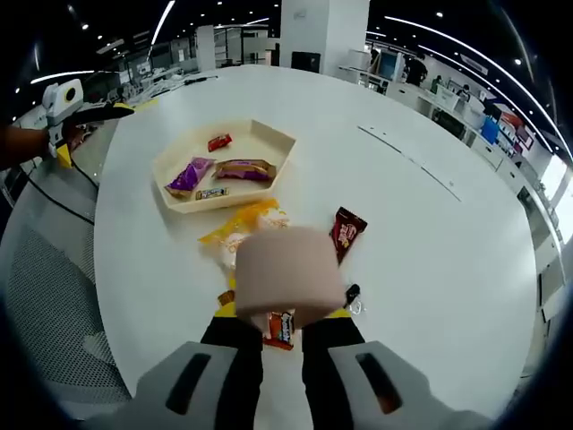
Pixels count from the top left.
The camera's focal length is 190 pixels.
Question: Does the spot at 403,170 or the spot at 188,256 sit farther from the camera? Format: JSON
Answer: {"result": "spot at 403,170"}

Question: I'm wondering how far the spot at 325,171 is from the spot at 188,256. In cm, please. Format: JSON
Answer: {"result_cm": 21.7}

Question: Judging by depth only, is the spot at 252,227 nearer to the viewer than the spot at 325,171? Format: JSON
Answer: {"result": true}

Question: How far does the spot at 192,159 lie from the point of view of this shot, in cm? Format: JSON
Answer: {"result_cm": 25.4}

